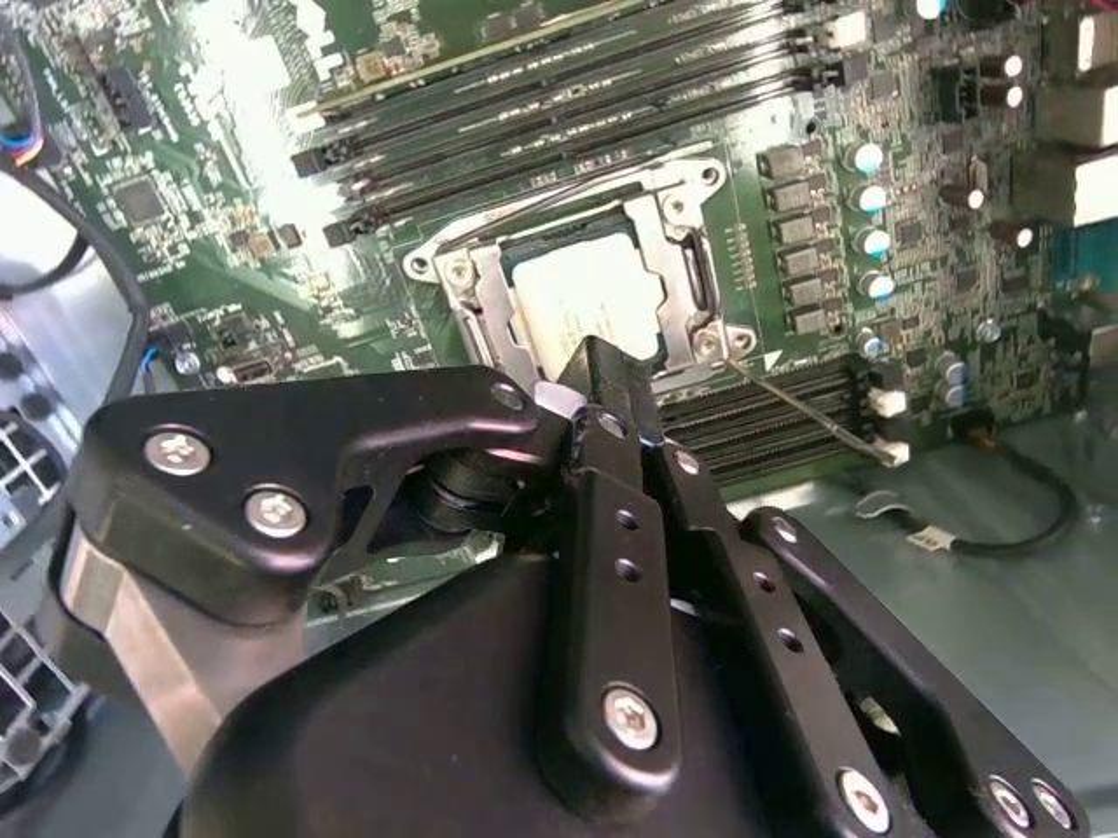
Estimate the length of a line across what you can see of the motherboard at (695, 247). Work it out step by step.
Real size ≈ 30.7 cm
Edges: (121, 247), (1073, 247)
Size in the image = 1073 − 121 = 952 px
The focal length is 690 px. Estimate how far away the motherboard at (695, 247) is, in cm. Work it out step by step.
Distance from the camera = focal length × real size / size in the image = 690 × 30.7 / 952 = 22.3 cm
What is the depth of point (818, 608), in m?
0.107
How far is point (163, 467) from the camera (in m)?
0.067
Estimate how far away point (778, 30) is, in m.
0.192
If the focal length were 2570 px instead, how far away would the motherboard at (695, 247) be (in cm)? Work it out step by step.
Distance from the camera = focal length × real size / size in the image = 2570 × 30.7 / 952 = 82.9 cm
